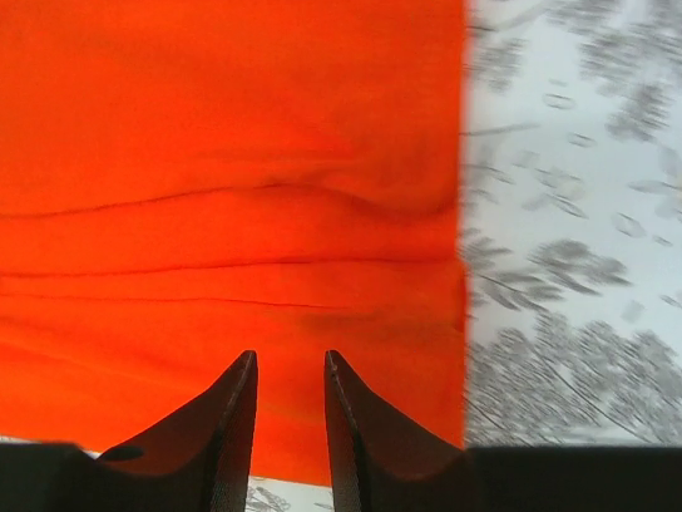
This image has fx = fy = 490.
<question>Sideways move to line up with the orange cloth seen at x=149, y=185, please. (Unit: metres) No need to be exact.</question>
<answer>I'd say 0.06 metres left.</answer>
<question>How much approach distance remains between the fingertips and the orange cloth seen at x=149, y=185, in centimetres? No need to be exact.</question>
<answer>About 10 centimetres.</answer>
